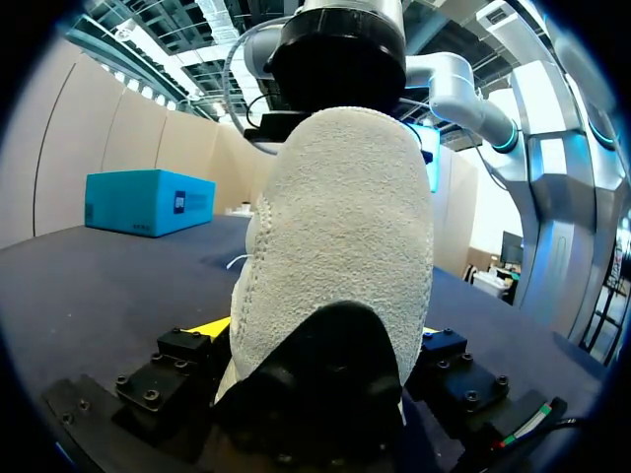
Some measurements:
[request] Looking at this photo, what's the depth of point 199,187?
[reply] 53.8 cm
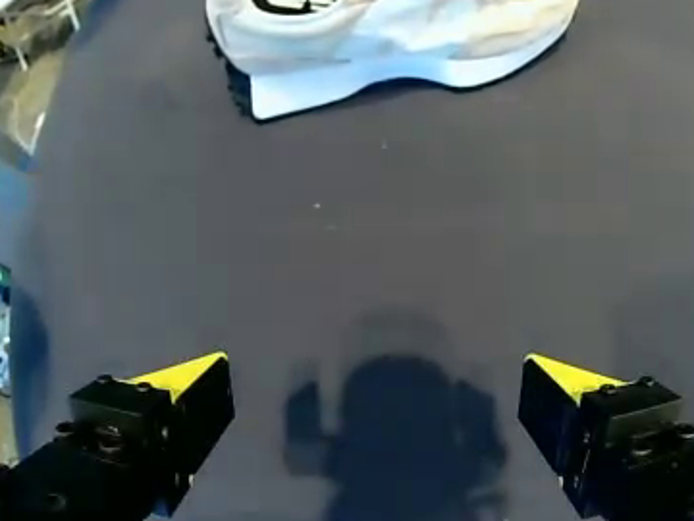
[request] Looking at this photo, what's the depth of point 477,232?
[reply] 25.1 cm
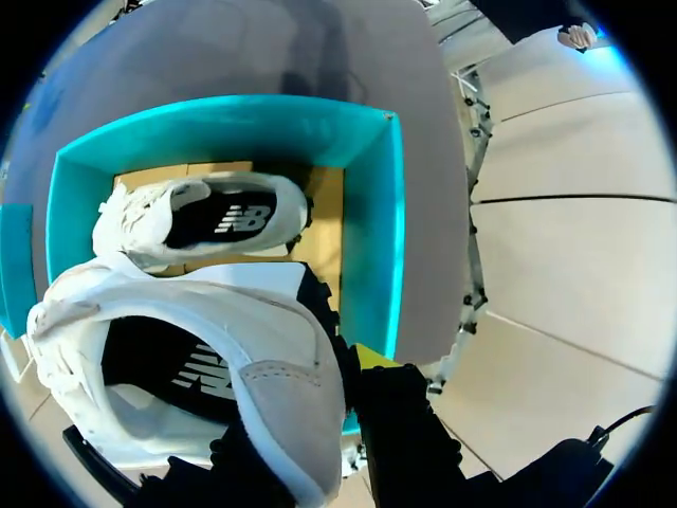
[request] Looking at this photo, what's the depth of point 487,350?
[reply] 110.3 cm
